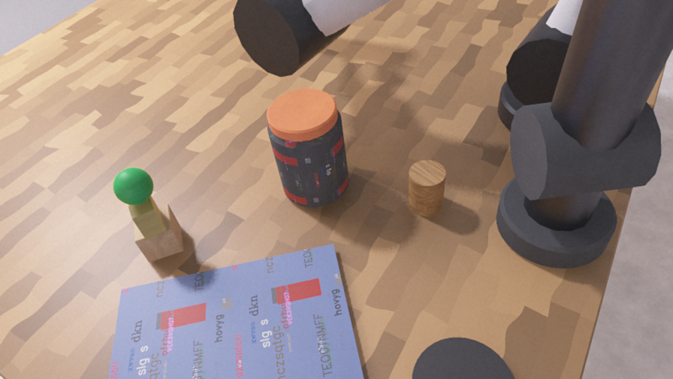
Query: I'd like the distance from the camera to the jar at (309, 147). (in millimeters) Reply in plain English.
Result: The jar at (309, 147) sits about 512mm away.
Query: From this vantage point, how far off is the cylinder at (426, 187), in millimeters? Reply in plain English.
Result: The camera is 527mm from the cylinder at (426, 187).
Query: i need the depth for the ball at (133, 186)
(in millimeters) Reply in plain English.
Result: 488mm, roughly.
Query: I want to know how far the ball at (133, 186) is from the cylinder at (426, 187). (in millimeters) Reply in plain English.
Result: I get 309mm.
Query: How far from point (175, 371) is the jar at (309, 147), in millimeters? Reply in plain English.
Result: Roughly 259mm in a straight line.
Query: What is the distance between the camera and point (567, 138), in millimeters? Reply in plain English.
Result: Roughly 405mm from the viewpoint.
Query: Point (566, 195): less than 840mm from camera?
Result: Yes.
